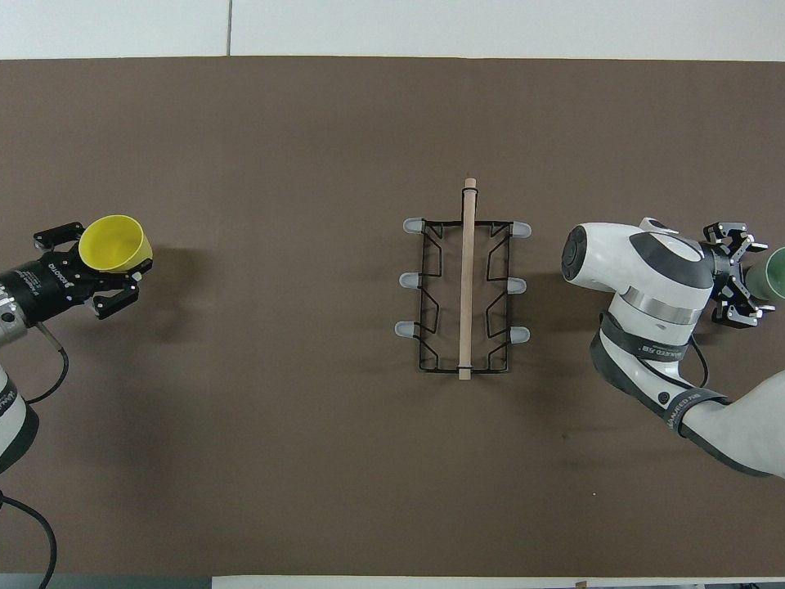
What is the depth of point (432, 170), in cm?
88.3
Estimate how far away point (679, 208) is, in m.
0.877
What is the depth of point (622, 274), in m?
0.632
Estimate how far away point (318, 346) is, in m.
0.850
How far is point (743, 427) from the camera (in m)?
0.492
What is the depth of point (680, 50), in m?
0.906
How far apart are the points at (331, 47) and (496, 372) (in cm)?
58.3
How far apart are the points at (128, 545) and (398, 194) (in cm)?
64.9
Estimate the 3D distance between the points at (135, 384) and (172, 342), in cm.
8.4
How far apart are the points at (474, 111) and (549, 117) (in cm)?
12.0
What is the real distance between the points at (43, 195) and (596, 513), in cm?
97.7
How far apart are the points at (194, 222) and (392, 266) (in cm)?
31.6
